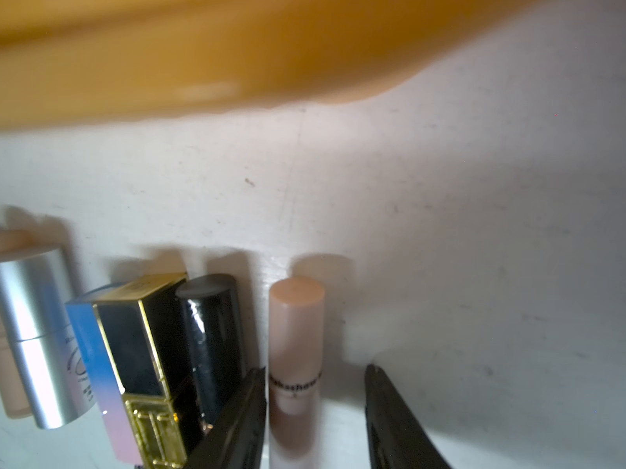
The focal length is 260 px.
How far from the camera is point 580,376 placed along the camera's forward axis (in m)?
0.08

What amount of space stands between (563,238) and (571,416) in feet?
0.18

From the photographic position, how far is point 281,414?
0.09 metres

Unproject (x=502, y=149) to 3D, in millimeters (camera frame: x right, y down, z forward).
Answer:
(51, -21, 71)

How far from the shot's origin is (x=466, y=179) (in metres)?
0.07

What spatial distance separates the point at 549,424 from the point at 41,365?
0.642 feet

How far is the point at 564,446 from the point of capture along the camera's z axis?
0.284 feet

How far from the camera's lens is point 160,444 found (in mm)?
101

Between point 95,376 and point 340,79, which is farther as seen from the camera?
point 95,376

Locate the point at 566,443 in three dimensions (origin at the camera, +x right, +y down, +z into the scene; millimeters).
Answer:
(82, 63, 86)

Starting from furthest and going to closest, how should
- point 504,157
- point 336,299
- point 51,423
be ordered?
point 51,423 → point 336,299 → point 504,157

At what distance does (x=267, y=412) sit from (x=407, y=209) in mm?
82

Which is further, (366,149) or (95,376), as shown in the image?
(95,376)

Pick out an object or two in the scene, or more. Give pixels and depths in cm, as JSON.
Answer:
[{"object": "pink tube", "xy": [295, 325], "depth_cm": 7.9}, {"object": "black tube", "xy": [209, 325], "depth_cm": 8.7}]

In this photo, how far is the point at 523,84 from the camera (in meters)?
0.07

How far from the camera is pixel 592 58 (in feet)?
0.21

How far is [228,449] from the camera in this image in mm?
62
